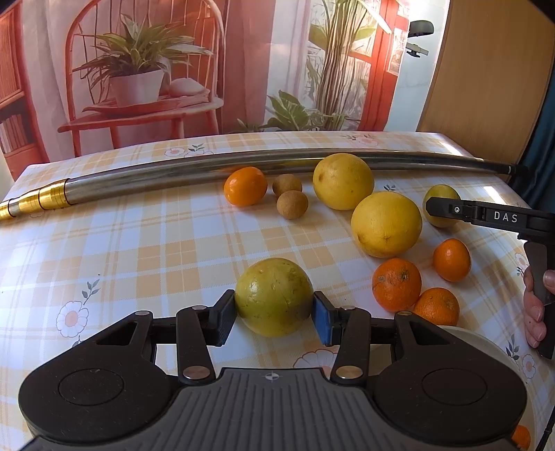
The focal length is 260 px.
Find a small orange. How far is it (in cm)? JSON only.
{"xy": [245, 187], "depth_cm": 22.5}
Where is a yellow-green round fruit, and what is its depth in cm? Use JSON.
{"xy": [274, 290], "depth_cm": 12.9}
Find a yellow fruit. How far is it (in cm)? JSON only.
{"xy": [386, 223], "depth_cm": 18.1}
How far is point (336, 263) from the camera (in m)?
0.204
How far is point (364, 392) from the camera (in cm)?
5.2
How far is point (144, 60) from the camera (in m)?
0.453
